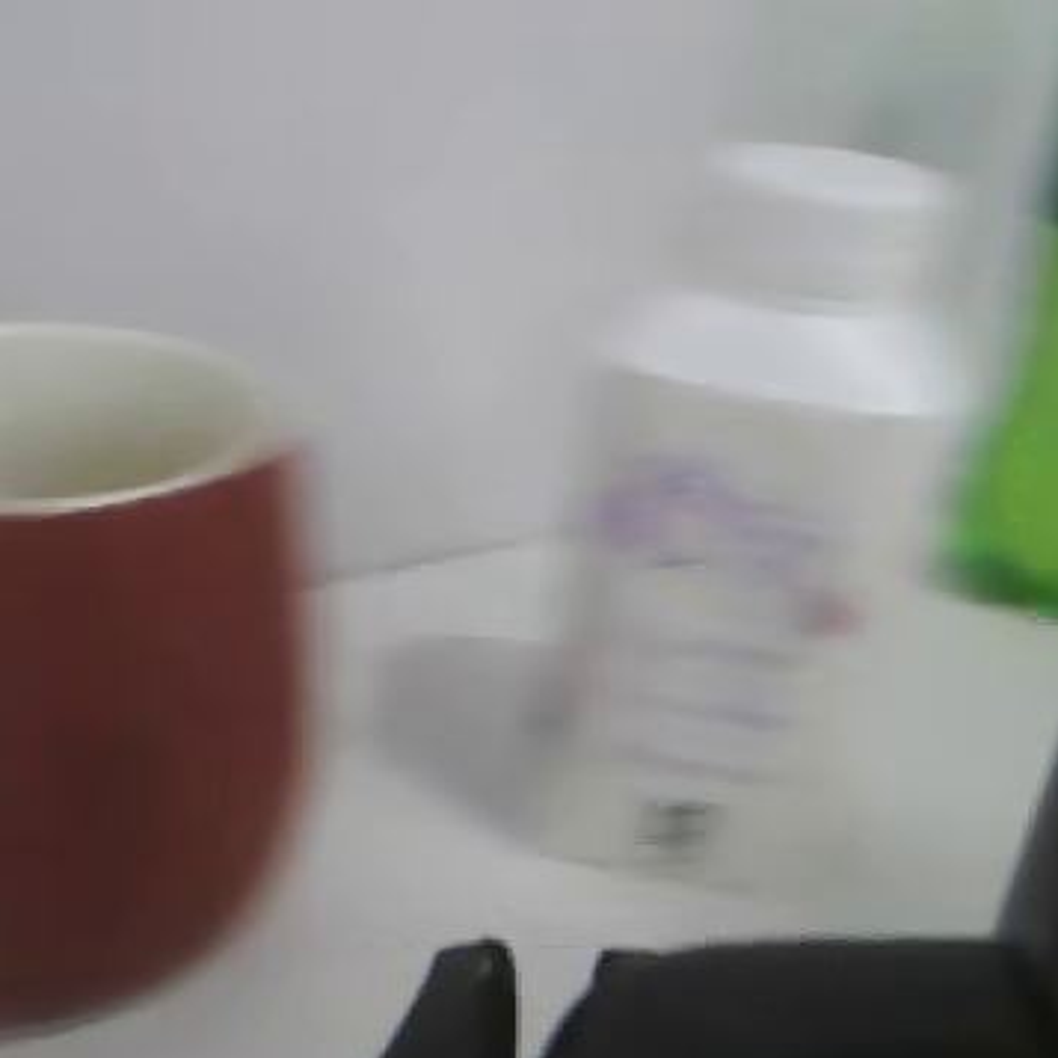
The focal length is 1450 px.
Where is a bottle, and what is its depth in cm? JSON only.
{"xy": [783, 392], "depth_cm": 21.9}
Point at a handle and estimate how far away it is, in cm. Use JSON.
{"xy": [736, 1053], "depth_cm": 7.5}
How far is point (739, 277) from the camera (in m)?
0.223
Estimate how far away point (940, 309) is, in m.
0.439
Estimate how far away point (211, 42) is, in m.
0.289
